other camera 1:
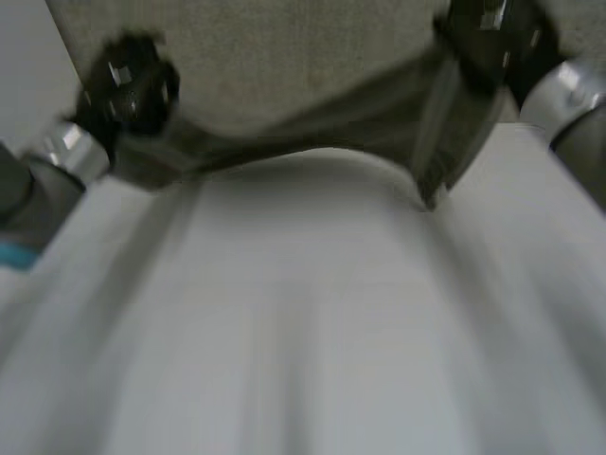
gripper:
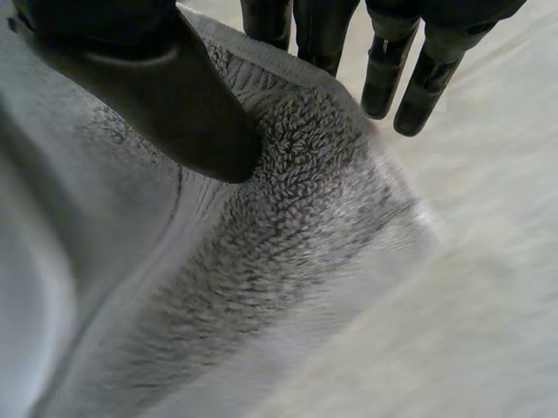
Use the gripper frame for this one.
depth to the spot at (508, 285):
49.6 cm
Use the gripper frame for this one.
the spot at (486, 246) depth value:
51.7 cm
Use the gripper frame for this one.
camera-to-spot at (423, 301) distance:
52.0 cm
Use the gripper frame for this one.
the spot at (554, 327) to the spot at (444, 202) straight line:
22.2 cm
